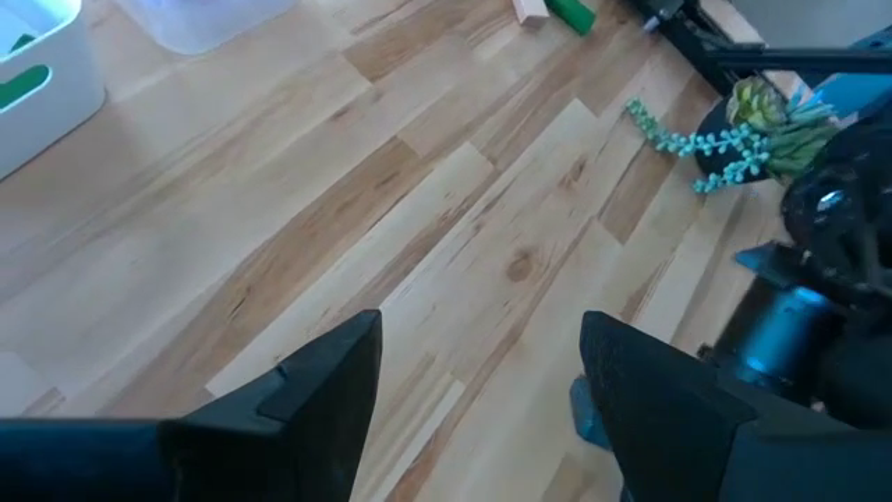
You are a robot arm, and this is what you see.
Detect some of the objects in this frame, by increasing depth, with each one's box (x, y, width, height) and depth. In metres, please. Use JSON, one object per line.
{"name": "white plastic basket", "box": [0, 0, 105, 178], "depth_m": 0.226}
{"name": "green succulent plant", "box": [626, 78, 212, 114], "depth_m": 0.446}
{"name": "dark plant pot", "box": [695, 98, 73, 85], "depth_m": 0.483}

